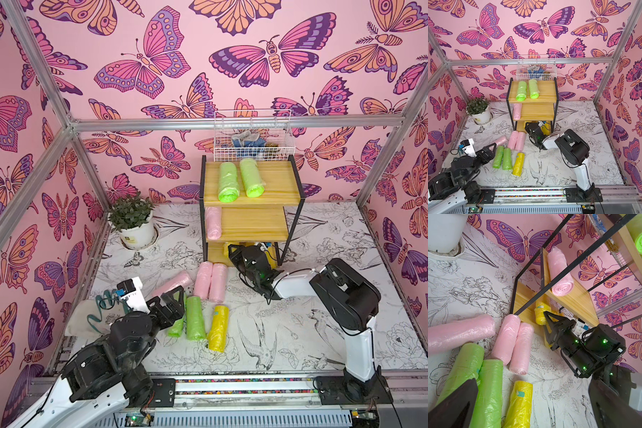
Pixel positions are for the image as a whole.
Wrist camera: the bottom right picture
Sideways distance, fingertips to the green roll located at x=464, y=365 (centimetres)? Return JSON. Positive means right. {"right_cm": -13.0}
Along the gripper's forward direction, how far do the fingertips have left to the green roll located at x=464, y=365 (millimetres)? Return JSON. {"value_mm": 103}
